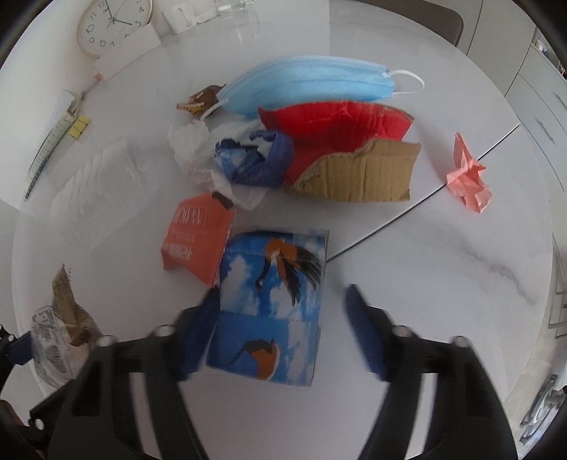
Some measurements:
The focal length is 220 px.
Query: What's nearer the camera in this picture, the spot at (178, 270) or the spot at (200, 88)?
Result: the spot at (178, 270)
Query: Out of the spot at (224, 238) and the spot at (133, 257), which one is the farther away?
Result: the spot at (133, 257)
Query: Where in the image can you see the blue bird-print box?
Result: (273, 283)
